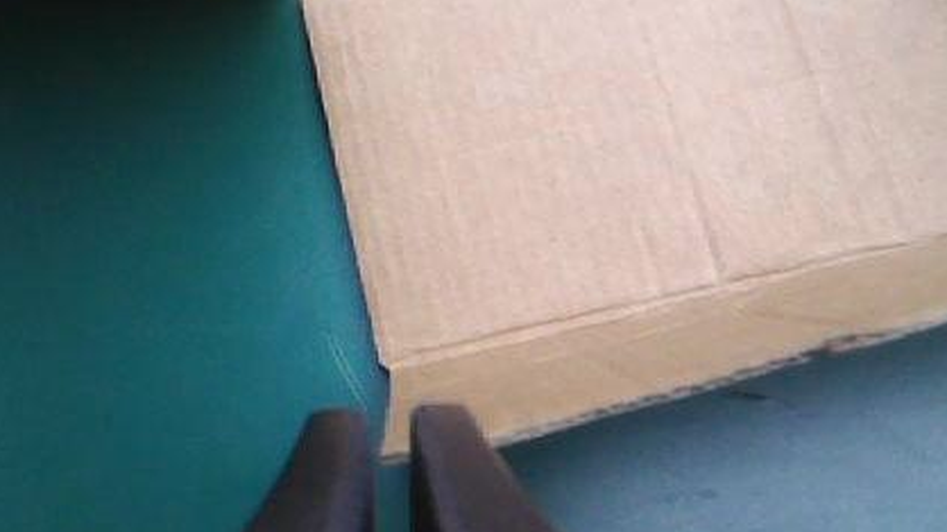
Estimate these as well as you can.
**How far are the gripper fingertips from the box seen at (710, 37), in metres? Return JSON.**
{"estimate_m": 0.185}

